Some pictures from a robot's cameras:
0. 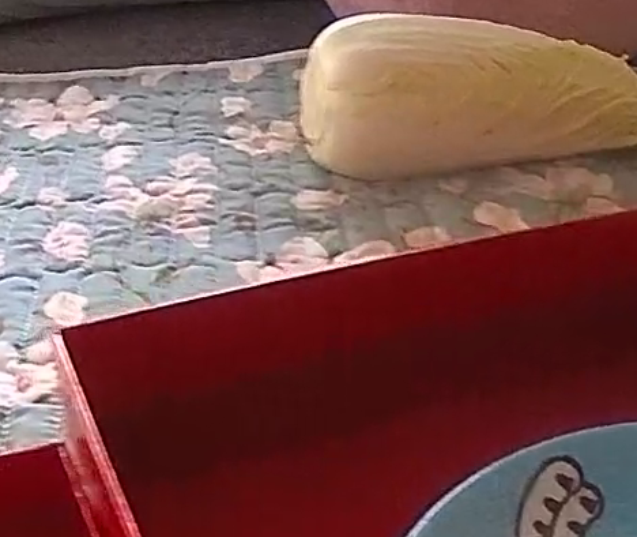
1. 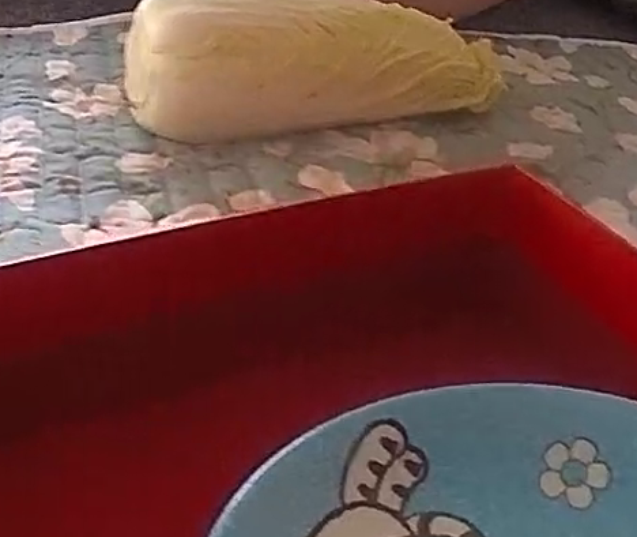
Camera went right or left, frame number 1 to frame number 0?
Left.
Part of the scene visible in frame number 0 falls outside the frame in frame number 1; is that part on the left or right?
Left.
